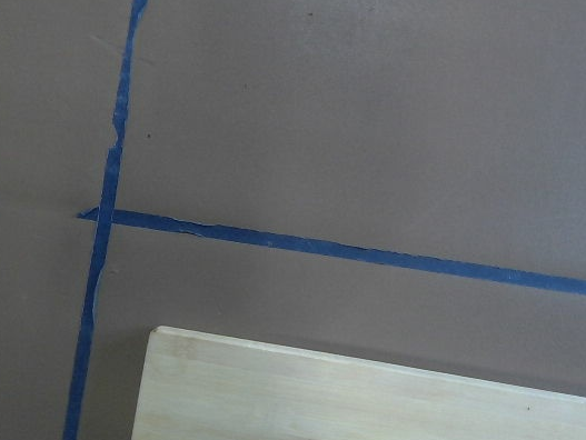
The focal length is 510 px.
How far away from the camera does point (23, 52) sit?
1.161ft

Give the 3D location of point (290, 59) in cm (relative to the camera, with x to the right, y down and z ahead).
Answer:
(-0.2, -11.2, 35.7)

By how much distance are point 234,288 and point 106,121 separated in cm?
14.6

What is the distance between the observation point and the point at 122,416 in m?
0.353

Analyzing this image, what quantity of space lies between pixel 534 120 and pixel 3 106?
369mm

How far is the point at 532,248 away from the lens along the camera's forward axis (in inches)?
14.14

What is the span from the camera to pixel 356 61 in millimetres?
358

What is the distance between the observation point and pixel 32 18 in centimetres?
35.4

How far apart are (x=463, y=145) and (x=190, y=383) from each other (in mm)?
246

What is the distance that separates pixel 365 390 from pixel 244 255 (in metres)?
0.122

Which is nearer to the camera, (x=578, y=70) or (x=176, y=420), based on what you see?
(x=176, y=420)

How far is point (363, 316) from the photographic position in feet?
1.169

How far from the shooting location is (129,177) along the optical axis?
35.5 centimetres

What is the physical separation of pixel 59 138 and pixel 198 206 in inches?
4.22

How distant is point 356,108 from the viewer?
358 mm

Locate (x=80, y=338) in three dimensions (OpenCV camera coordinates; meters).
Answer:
(-0.146, 0.082, 0.353)

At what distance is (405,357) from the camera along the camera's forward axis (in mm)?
356

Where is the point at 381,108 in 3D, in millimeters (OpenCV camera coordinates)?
(62, -78, 358)

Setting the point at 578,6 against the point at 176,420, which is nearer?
the point at 176,420

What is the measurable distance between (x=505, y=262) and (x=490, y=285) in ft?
0.061
